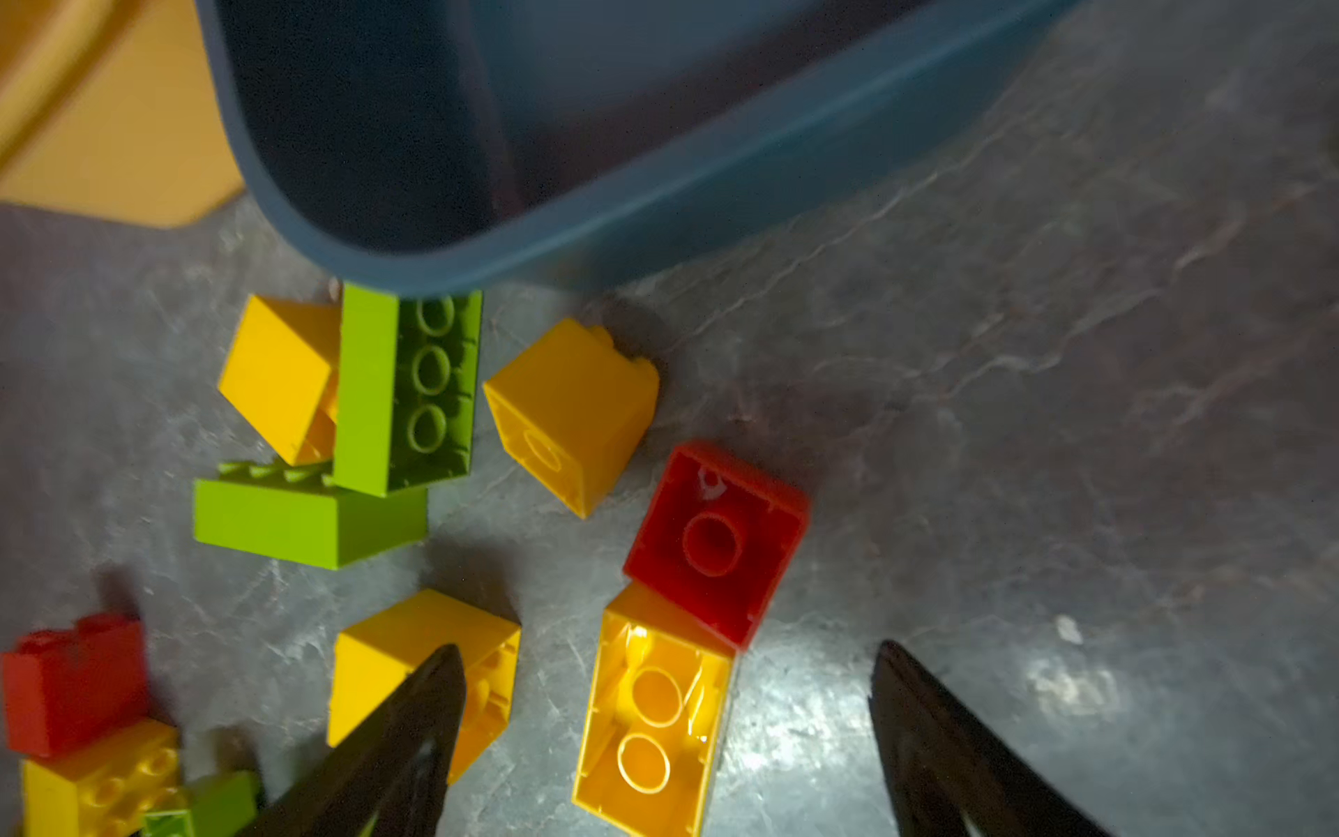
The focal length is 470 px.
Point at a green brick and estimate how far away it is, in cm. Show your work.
Position in the image: (276, 510)
Opposite edges: (195, 489), (425, 535)
Span in the image = sqrt((425 - 195)^2 + (535 - 489)^2) = 235 px
Physical span ≈ 7.2 cm
Distance = focal length * physical span / span in the image = 470 * 7.2 / 235 = 14.4 cm
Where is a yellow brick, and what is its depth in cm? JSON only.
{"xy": [569, 396], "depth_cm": 11.3}
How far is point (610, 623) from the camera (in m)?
0.11
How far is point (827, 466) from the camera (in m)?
0.12
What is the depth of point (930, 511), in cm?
10.9
